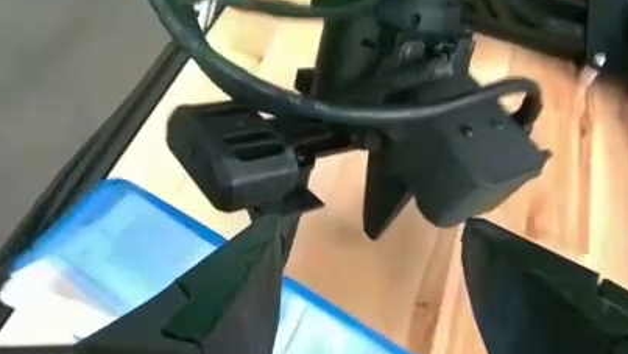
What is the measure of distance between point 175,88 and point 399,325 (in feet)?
0.75

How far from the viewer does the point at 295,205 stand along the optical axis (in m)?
0.21

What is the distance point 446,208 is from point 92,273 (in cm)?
12.0

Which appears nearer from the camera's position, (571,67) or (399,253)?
(399,253)

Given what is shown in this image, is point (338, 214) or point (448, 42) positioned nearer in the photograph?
point (448, 42)

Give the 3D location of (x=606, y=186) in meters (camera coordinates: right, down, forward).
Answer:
(0.214, 0.007, 0.361)

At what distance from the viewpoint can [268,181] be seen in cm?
18.9

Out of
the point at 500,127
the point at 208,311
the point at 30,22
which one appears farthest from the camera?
the point at 30,22

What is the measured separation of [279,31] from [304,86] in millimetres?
190

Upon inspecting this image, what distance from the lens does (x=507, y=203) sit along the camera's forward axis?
1.141 feet

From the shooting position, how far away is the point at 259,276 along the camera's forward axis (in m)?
0.09

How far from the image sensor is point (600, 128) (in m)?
0.39

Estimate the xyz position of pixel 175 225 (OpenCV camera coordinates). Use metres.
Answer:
(-0.040, 0.014, 0.149)

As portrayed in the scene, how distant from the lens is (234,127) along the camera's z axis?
192 millimetres

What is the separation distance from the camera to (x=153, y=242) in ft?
0.47

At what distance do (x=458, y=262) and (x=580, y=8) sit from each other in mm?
274

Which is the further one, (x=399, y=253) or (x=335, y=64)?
(x=399, y=253)

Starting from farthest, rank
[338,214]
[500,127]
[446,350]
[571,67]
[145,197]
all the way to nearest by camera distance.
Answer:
[571,67], [338,214], [446,350], [500,127], [145,197]

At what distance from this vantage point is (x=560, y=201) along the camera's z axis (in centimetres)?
35.1

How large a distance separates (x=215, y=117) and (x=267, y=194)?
0.117ft

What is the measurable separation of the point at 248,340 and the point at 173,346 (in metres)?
0.02

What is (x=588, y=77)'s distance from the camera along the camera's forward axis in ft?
1.35

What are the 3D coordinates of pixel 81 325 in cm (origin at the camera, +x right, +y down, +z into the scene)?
(-6.2, 3.9, 13.8)
